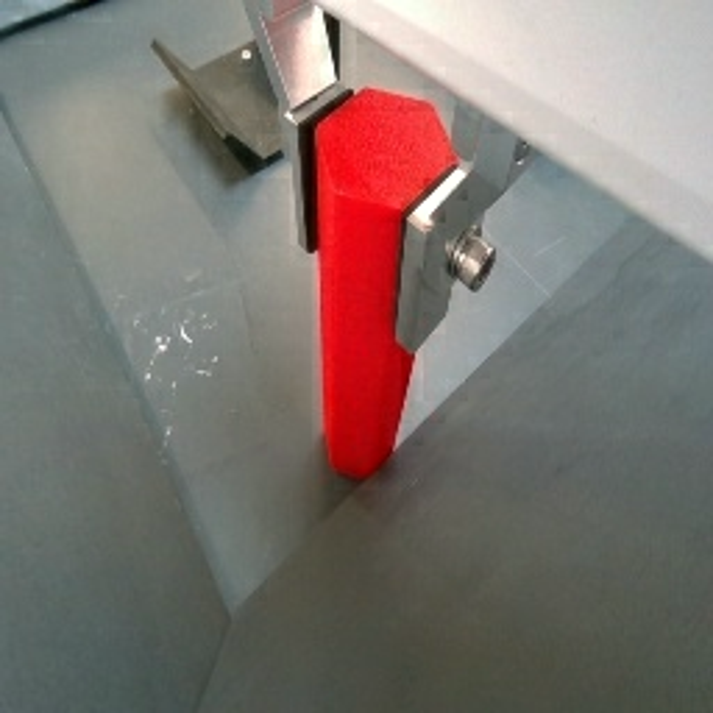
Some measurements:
What is the direct line distance between the surface at column 168, row 655 and the surface at column 536, row 302 (centimeters)? No need to be exact. Answer in JSON.
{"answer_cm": 26}
In terms of distance to the camera, which is greater: the surface at column 522, row 179 or the surface at column 536, row 302? Answer in JSON.
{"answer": "surface at column 522, row 179"}
Estimate the distance between the camera and the surface at column 268, row 477. (in centimeters) No need to be exact. Answer in JSON.
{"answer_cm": 24}
The surface at column 678, row 589 or the surface at column 639, row 430: which one is nearer the camera? Answer in JSON.
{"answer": "surface at column 678, row 589"}
